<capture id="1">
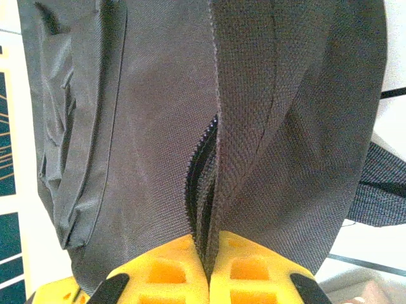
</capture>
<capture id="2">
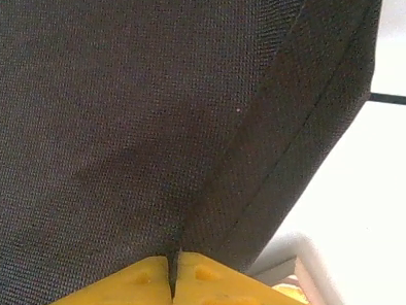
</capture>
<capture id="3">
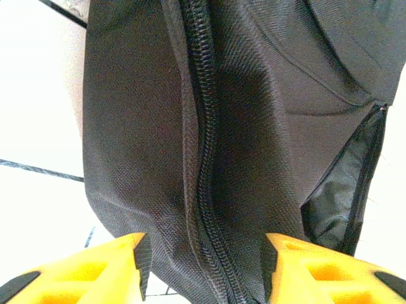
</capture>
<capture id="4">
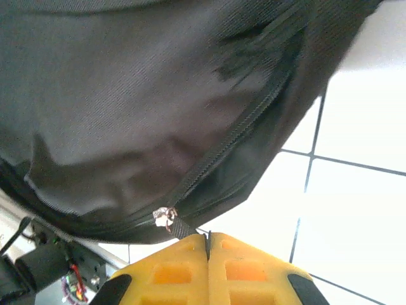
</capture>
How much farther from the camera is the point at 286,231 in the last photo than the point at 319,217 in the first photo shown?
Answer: 7.2 cm
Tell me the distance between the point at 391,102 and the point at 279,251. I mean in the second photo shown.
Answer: approximately 8.4 cm
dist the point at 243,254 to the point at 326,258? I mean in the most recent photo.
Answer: approximately 15.8 cm
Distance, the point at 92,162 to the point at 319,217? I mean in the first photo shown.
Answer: approximately 21.3 cm
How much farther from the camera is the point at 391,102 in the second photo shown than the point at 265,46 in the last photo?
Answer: 6.4 cm
